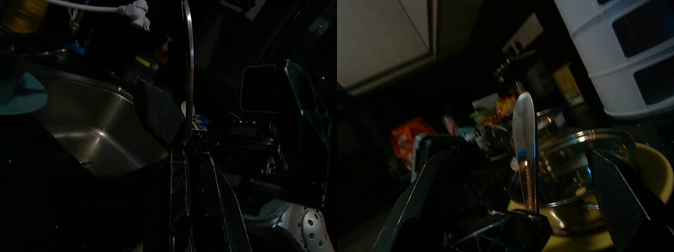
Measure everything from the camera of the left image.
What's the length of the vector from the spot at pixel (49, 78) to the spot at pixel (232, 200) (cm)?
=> 59.5 centimeters
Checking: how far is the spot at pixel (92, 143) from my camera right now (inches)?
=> 28.8 inches
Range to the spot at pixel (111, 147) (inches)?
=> 30.0 inches
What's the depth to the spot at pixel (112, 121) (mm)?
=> 774 millimeters
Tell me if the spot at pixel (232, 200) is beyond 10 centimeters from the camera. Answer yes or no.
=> no
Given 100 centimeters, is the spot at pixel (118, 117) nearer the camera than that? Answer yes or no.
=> yes
